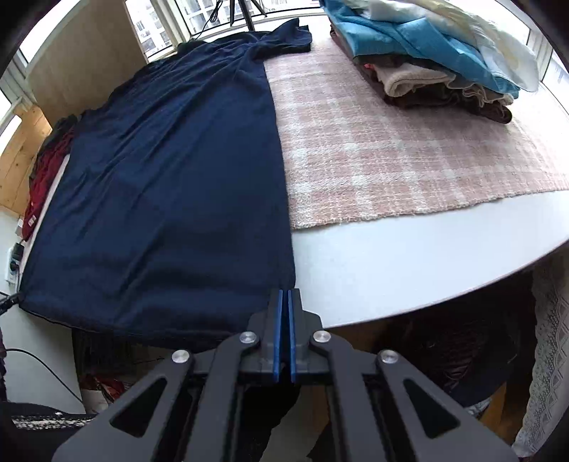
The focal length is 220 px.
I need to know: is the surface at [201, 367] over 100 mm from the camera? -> no
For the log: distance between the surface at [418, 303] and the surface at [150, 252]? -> approximately 225 mm
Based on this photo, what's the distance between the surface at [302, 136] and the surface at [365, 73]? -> approximately 148 mm
